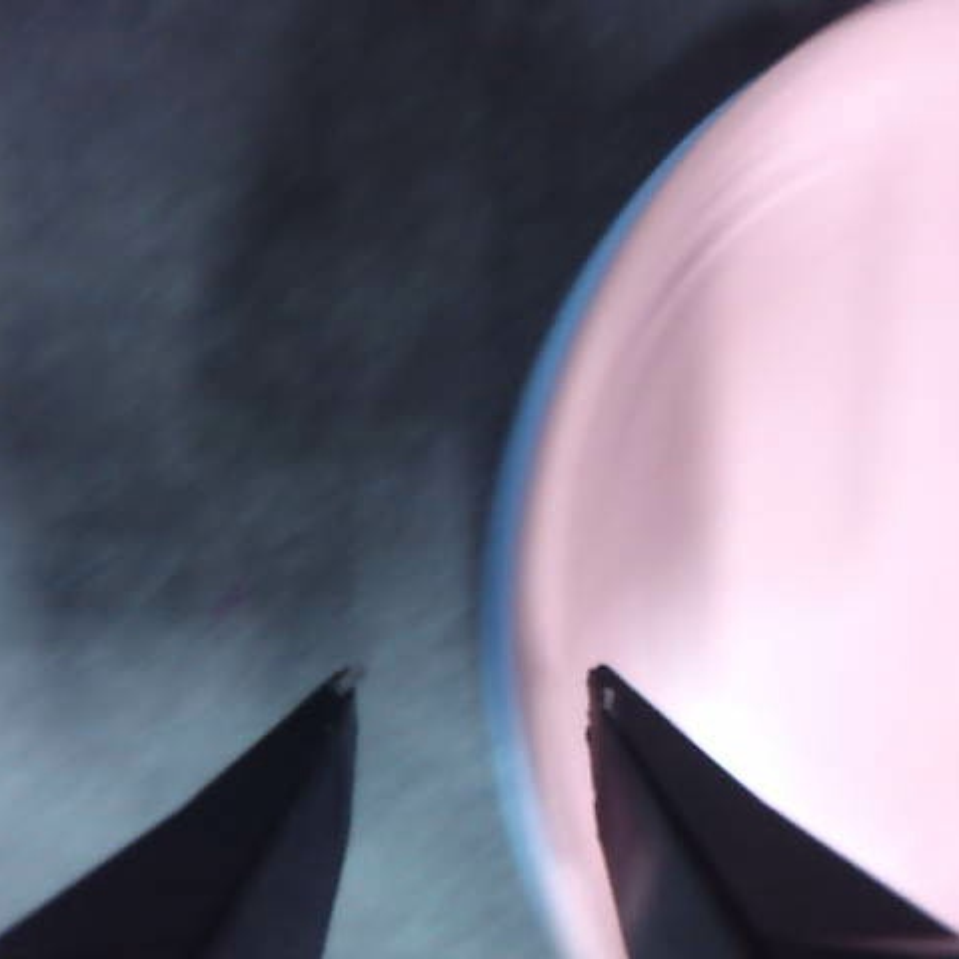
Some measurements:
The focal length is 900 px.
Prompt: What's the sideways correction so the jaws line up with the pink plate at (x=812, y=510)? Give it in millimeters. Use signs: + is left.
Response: -56

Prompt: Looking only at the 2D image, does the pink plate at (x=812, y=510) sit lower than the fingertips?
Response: no

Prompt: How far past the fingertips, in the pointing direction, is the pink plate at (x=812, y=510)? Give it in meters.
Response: 0.04

